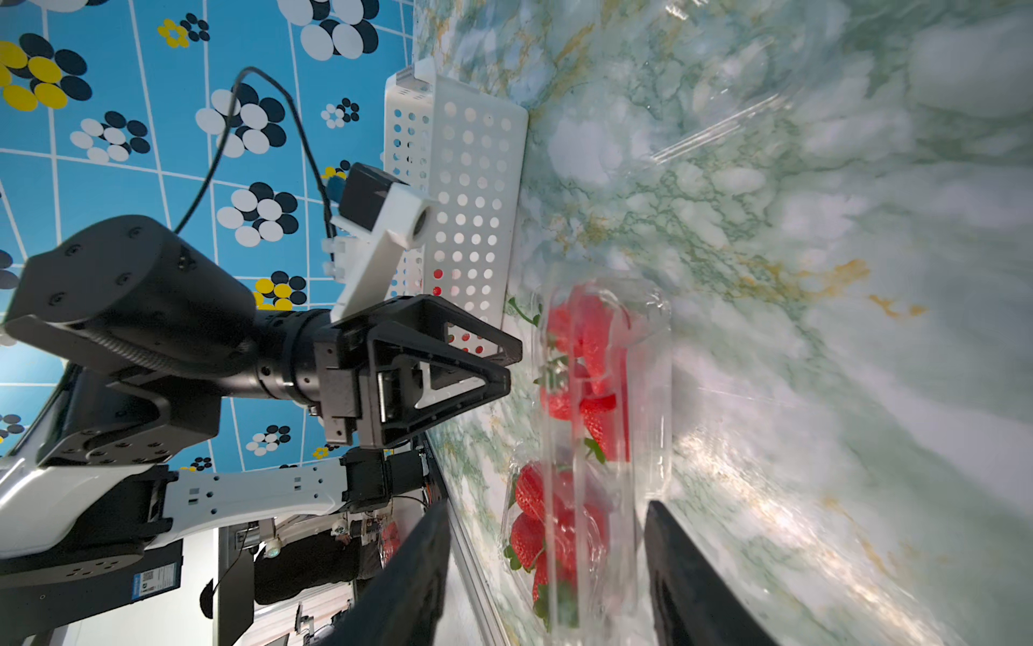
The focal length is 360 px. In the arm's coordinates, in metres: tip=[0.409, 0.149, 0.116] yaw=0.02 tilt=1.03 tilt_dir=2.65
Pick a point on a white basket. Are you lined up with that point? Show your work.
White basket: at (453, 131)
Going straight down, the gripper lands at: (739, 440)
Gap right in the image ≈ -0.175 m
Gap up in the image ≈ 0.171 m
Image right, in the arm's axes = (cos(yaw), sin(yaw)) = (cos(0.02), sin(0.02)) = (1.000, 0.020)
Image up, in the arm's axes = (-sin(yaw), cos(yaw)) = (-0.020, 1.000)
Move = gap right · image right + gap up · image up = -0.175 · (1.000, 0.020) + 0.171 · (-0.020, 1.000) = (-0.178, 0.168) m
Goal = tip + move = (0.409, 0.149) + (-0.178, 0.168) = (0.231, 0.317) m
Length of the move = √((-0.178)² + 0.168²) = 0.245 m
Lined up (within 0.02 m)? 0.245 ≥ 0.02, so no
